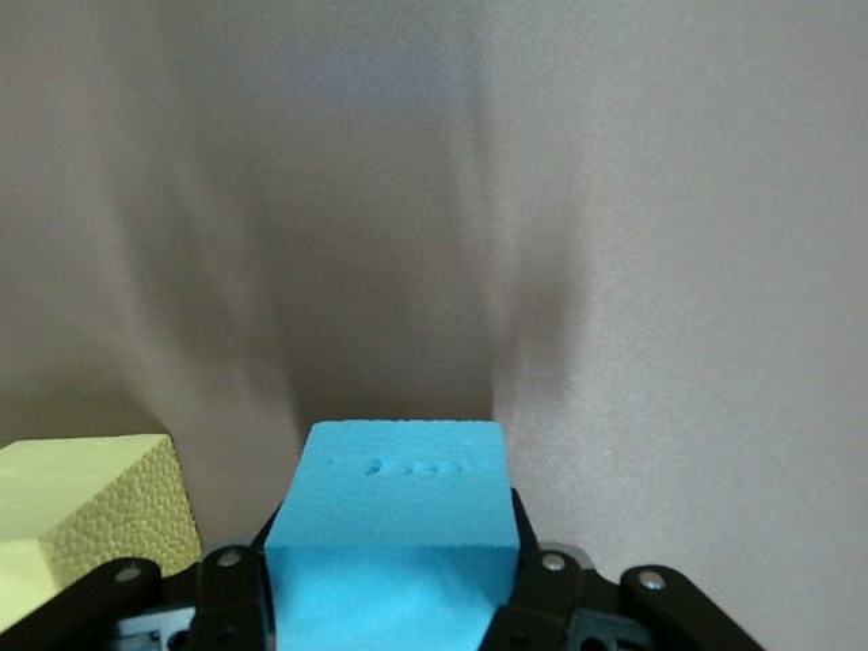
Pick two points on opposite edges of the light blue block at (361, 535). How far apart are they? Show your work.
True size ~ 5.5 cm
Opposite edges: (270, 535), (517, 535)
Size in pixels = 517 - 270 = 247 px
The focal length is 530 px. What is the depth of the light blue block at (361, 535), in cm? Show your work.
Depth = focal length * true size / size in pixels = 530 * 5.5 / 247 = 11.8 cm
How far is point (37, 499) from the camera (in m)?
0.156
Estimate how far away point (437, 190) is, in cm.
15.8
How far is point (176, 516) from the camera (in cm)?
19.1
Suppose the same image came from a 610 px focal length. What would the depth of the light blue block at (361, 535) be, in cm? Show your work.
Depth = focal length * true size / size in pixels = 610 * 5.5 / 247 = 13.6 cm
